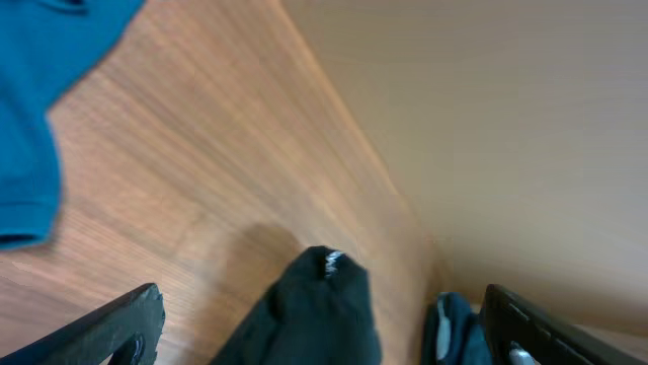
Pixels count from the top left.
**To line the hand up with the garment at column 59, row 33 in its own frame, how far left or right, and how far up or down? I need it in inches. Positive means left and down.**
[6.7, -2.6]

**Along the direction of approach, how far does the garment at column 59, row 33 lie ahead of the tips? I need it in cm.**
15.9

